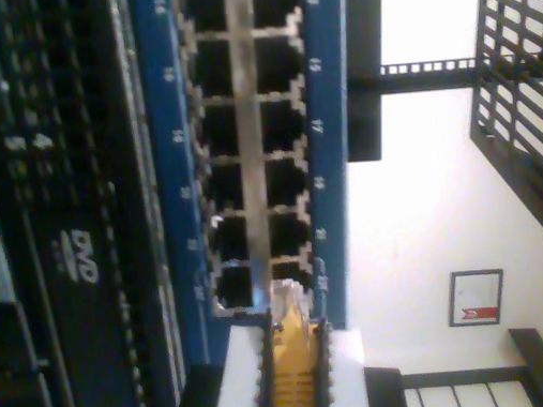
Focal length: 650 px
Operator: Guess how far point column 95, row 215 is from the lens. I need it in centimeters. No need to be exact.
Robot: 14 cm
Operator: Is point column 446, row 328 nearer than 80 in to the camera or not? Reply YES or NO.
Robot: NO
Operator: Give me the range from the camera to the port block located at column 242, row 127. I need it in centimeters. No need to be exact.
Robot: 14 cm
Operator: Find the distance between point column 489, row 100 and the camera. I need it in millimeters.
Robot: 528 mm
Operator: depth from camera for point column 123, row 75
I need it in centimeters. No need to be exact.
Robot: 13 cm
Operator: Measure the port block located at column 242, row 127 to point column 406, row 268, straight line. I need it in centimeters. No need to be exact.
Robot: 325 cm
